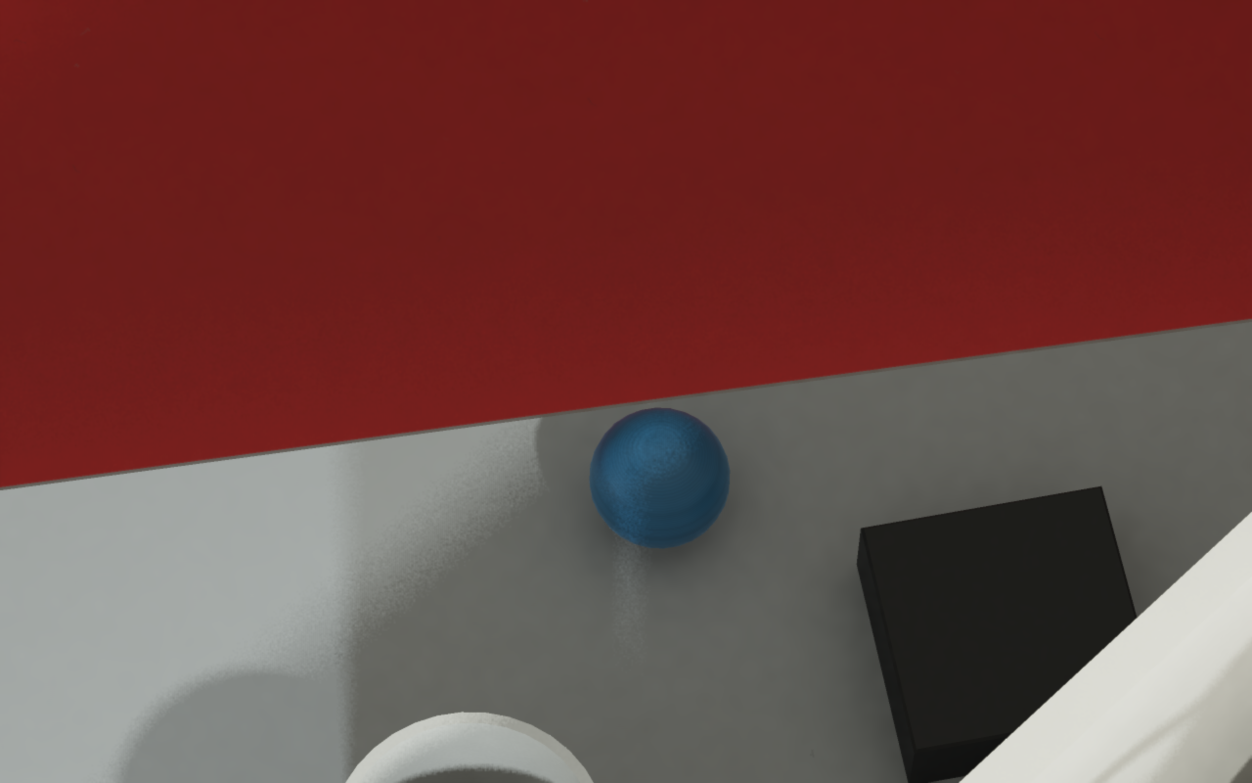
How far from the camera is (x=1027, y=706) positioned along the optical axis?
1095 millimetres

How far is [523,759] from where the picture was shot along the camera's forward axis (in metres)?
1.049

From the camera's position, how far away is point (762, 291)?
6.186 feet

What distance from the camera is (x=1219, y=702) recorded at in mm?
975

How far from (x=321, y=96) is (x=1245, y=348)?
83.9 cm

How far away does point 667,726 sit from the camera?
112.1cm

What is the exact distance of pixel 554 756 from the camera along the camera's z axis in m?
1.032

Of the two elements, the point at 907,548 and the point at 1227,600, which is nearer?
the point at 1227,600

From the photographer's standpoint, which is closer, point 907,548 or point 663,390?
point 907,548

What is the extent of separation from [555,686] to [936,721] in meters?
0.110

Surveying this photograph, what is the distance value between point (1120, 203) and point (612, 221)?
241mm

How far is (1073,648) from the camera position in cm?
110.3

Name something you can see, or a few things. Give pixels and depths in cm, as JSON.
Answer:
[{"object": "box", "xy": [988, 619], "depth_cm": 110.7}]

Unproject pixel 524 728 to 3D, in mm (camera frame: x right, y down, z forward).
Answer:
(-26, 87, 1032)

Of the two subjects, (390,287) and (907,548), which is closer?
(907,548)

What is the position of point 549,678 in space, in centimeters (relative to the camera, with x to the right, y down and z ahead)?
(-2.2, 8.1, 112.8)

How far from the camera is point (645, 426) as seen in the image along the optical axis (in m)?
1.121

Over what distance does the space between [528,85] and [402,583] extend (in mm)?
821
